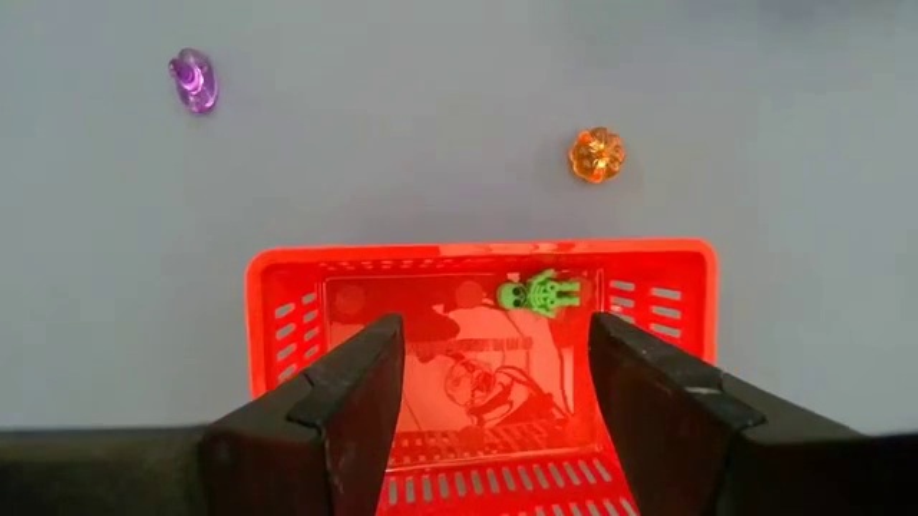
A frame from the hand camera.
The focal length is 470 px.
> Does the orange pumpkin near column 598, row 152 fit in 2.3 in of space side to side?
yes
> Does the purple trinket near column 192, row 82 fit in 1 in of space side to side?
yes
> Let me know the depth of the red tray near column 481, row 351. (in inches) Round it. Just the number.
8
